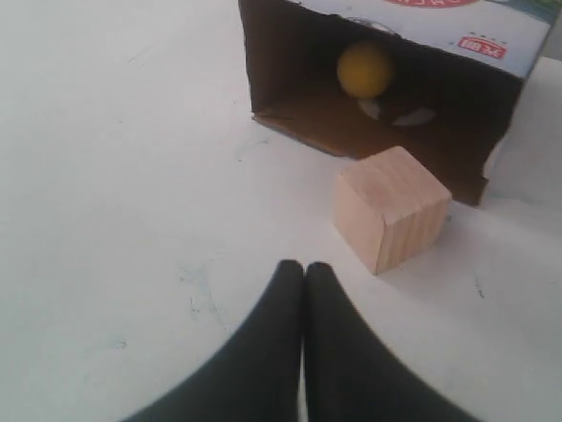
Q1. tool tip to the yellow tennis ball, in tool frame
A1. right: 6.2cm, up: 1.1cm, forward: 35.7cm

